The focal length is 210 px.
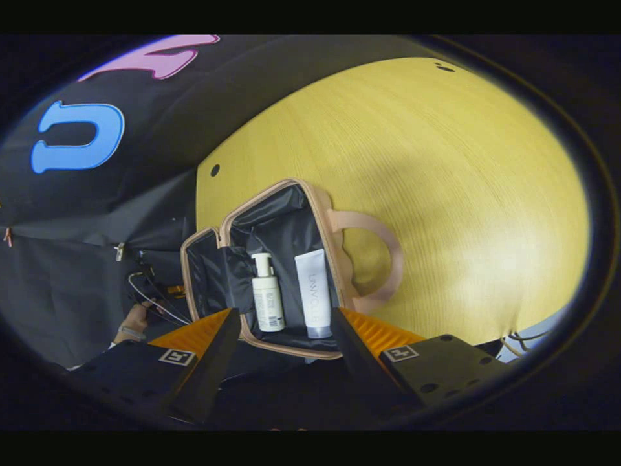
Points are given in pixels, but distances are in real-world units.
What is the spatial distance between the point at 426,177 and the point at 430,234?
9.0 centimetres

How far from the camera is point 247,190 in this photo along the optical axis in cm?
46.8

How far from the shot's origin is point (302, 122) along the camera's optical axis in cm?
39.4

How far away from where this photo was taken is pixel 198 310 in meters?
0.434

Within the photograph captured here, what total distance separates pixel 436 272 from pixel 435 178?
142 mm

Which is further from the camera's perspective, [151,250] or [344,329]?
[151,250]

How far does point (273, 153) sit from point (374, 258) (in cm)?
33.7

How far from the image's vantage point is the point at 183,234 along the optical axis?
647 millimetres

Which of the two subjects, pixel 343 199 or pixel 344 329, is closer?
pixel 344 329

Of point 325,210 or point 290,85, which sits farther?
point 290,85

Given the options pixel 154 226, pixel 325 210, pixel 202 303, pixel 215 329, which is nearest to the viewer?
pixel 215 329

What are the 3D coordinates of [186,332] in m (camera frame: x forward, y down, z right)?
(0.091, 0.068, -0.071)

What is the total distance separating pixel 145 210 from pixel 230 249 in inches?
16.95

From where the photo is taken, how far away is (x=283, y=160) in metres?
0.409

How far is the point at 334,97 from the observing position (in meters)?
0.353

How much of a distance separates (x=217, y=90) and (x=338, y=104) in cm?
29.3

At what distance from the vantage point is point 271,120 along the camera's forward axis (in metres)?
0.453

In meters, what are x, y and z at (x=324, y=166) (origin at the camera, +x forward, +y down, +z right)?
(0.350, -0.136, 0.028)

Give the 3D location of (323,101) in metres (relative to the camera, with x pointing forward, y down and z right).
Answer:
(0.368, -0.328, 0.042)

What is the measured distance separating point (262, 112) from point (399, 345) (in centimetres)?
63.1

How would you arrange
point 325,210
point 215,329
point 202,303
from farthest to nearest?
point 202,303 → point 325,210 → point 215,329

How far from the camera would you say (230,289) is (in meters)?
0.344

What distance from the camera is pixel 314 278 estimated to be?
298 millimetres
